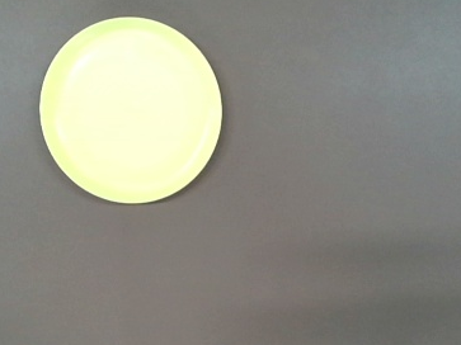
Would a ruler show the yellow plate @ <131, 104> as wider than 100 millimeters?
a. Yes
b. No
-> a. Yes
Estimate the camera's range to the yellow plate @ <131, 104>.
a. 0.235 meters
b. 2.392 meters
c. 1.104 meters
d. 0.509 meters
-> d. 0.509 meters
